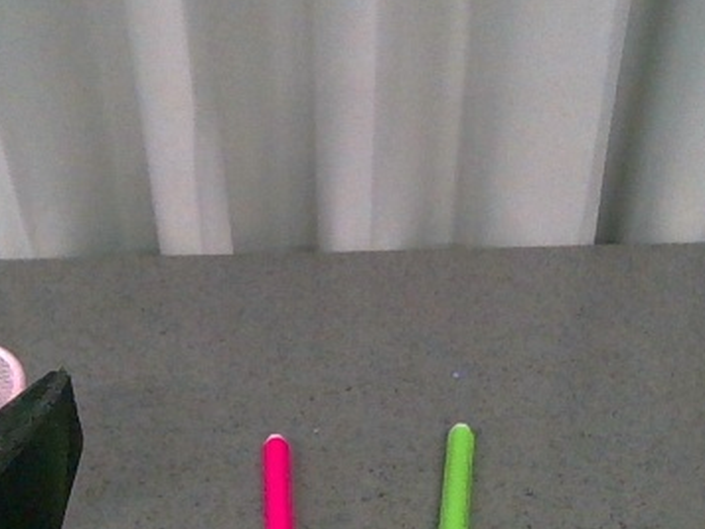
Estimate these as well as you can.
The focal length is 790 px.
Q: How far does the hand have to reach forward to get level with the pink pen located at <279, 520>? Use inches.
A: About 8.2 inches
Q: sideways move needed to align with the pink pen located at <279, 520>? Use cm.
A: Left by 3.3 centimetres
